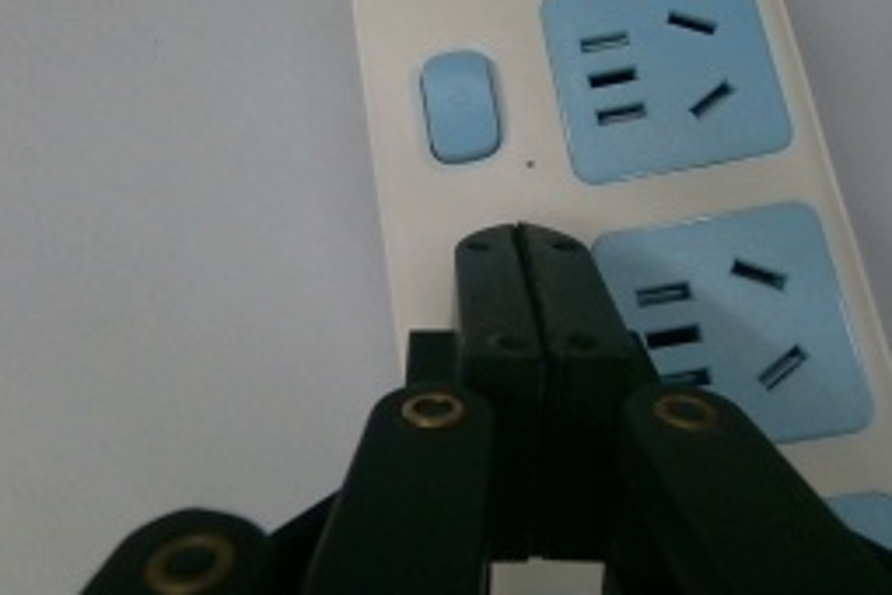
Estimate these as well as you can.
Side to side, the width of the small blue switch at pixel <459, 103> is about 11 mm.
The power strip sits 121 mm from the camera.
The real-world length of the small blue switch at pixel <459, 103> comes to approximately 18 mm.
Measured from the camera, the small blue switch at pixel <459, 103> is 122 mm away.
